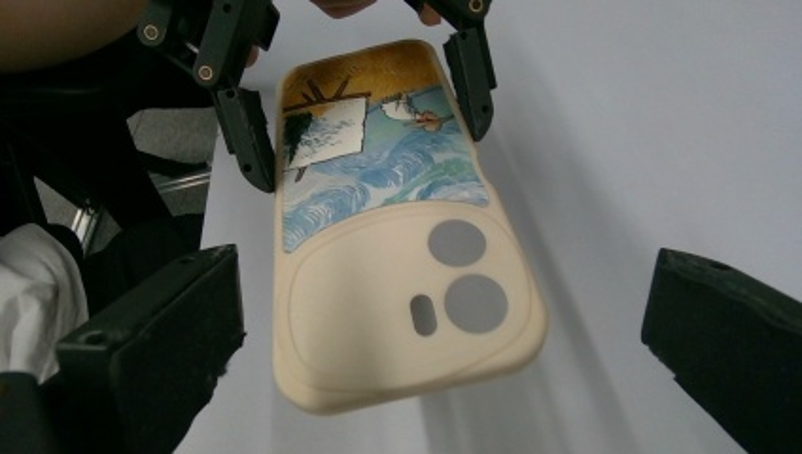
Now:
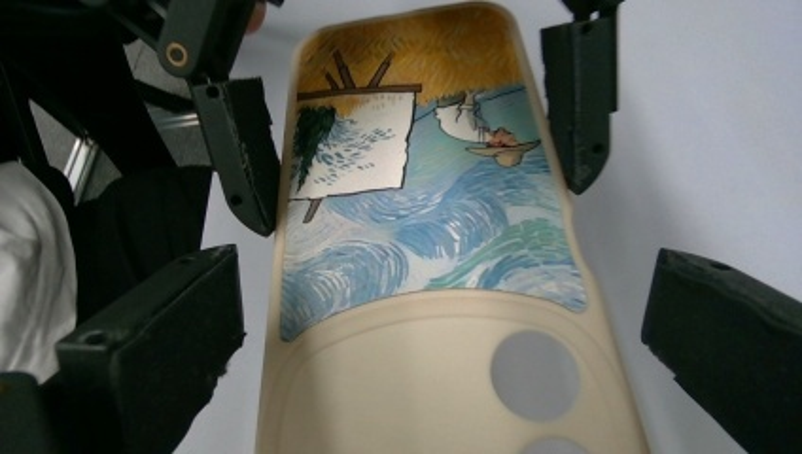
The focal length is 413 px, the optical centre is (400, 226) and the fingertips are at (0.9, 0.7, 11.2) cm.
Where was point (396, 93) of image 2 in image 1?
[353, 99]
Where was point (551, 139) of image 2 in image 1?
[459, 111]
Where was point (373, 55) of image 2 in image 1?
[335, 79]
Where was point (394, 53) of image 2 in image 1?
[350, 76]
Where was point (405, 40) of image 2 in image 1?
[358, 67]
